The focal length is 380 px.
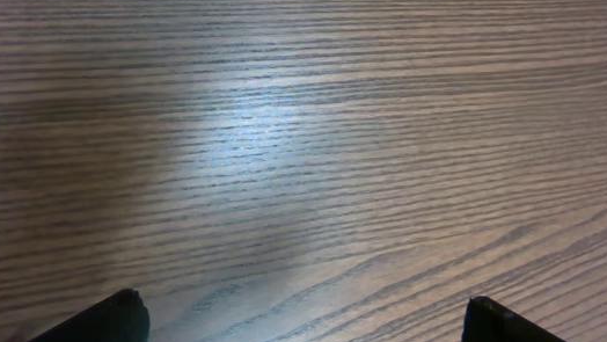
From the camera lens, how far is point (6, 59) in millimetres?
146

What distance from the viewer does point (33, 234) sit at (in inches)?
6.04

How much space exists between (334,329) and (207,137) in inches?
4.68

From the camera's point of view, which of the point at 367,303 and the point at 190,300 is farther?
the point at 367,303

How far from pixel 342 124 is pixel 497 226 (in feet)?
0.39

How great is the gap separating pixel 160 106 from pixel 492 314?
0.14 meters

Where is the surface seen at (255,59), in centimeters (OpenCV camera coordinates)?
(-2.2, -5.1, 17.4)

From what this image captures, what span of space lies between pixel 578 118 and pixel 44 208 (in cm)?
29.7

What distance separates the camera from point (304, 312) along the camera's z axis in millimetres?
192

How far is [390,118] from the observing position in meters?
0.20

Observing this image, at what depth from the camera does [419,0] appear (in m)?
0.20

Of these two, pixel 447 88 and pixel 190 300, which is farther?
pixel 447 88

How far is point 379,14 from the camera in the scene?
0.19 metres

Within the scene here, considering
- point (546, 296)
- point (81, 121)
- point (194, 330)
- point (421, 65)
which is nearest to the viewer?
point (81, 121)

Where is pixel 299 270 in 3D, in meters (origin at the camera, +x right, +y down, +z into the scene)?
(-0.002, 0.050, 0.189)

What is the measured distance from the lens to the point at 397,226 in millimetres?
204

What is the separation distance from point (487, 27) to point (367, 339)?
186 millimetres

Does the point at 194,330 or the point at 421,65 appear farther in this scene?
the point at 421,65

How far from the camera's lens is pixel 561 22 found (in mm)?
225

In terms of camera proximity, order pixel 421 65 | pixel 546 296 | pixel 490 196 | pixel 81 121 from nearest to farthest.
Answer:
1. pixel 81 121
2. pixel 421 65
3. pixel 490 196
4. pixel 546 296

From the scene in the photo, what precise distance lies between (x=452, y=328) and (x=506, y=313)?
6.36 inches

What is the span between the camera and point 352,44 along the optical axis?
7.38 inches

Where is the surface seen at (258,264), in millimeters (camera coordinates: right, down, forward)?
(-22, 46, 183)
